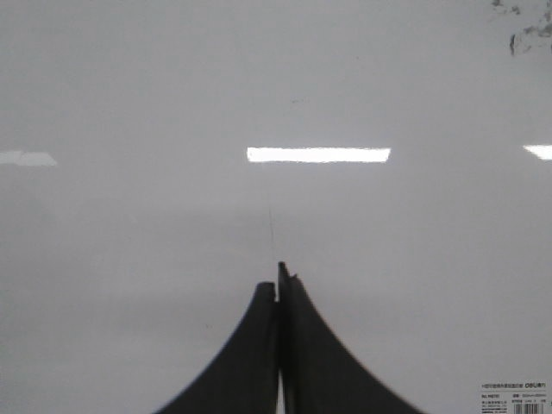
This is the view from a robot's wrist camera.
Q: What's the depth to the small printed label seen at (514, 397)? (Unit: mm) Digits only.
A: 287
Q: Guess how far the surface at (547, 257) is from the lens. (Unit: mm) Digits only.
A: 291
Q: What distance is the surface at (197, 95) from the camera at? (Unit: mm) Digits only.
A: 312
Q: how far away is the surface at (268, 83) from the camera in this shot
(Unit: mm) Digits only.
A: 310
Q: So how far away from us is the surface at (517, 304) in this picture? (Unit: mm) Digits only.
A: 289
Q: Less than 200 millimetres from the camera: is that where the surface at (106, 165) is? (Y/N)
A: N.
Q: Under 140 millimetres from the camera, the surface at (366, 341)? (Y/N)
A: N.
